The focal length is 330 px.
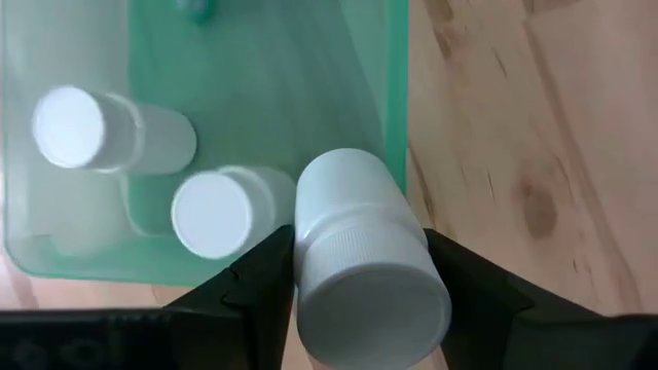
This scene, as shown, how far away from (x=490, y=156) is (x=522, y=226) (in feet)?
0.157

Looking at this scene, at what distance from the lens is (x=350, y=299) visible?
0.074 metres

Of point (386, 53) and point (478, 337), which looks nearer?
point (478, 337)

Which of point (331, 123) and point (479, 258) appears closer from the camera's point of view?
point (479, 258)

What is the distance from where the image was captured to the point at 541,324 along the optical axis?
0.054 m

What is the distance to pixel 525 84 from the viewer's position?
20.2 cm

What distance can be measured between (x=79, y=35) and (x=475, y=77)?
27.4cm

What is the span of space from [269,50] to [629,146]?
0.755ft

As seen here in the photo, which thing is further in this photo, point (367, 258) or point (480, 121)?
point (480, 121)

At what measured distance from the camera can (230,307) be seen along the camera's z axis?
6.0cm

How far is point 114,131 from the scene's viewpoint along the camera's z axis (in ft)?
0.515

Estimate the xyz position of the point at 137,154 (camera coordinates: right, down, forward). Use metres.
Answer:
(-0.103, -0.018, 0.175)

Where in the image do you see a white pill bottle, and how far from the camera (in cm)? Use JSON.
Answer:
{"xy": [366, 268], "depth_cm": 7.1}

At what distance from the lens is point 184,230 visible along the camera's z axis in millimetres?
152

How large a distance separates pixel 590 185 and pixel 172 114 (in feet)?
0.853

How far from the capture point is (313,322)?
76 mm

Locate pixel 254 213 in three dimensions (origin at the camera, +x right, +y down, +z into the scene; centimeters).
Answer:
(-3.4, 1.1, 14.8)

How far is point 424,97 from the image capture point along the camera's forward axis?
214 millimetres
